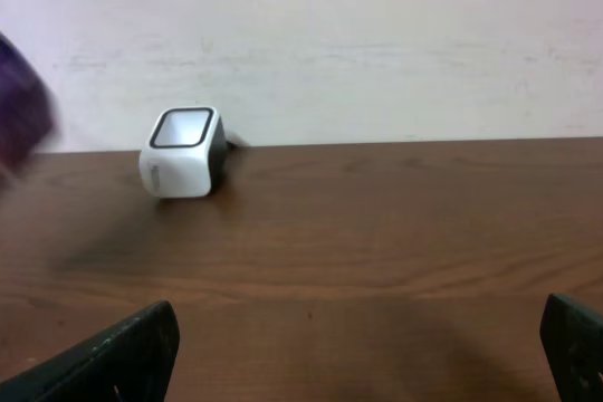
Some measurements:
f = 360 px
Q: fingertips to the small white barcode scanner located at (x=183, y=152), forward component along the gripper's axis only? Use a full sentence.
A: The forward distance from the fingertips along the gripper's axis to the small white barcode scanner located at (x=183, y=152) is 35.3 centimetres.
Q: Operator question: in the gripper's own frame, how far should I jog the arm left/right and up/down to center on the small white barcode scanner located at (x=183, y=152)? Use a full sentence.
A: The alignment correction needed for the small white barcode scanner located at (x=183, y=152) in gripper coordinates is 21.0 centimetres left and 6.0 centimetres down.
